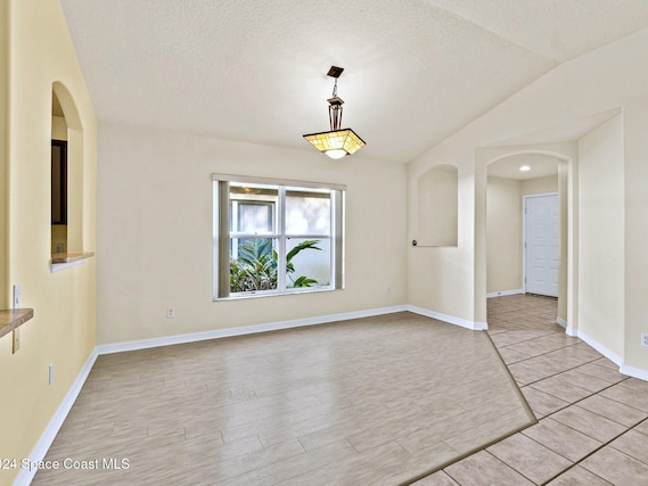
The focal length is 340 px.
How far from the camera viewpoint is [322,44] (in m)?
2.95

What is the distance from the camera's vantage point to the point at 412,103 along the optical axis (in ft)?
13.2

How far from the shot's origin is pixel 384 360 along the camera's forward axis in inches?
140

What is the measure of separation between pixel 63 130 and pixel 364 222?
13.0 feet

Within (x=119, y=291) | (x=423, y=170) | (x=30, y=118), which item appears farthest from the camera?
(x=423, y=170)

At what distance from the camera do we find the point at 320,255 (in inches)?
213

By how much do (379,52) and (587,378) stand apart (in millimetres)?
3508

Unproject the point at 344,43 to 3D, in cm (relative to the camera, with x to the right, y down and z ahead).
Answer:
(18, -172, 296)

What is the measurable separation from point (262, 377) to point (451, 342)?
7.69ft

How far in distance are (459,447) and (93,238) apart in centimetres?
380

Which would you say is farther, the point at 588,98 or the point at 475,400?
the point at 588,98

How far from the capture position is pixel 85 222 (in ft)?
10.6

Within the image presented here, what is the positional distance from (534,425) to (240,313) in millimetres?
3431

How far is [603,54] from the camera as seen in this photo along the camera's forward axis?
10.2 feet

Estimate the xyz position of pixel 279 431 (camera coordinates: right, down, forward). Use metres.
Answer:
(-0.29, 1.23, 2.25)

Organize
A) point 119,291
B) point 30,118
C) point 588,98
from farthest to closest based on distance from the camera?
1. point 119,291
2. point 588,98
3. point 30,118

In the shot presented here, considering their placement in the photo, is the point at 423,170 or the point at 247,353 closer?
the point at 247,353

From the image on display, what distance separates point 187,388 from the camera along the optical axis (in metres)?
2.94

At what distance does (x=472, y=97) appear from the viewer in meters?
3.97

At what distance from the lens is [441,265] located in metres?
5.21

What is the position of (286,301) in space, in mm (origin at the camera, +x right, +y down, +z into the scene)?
(-523, 823, 4873)

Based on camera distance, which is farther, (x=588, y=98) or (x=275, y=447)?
(x=588, y=98)

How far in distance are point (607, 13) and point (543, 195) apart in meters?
5.00
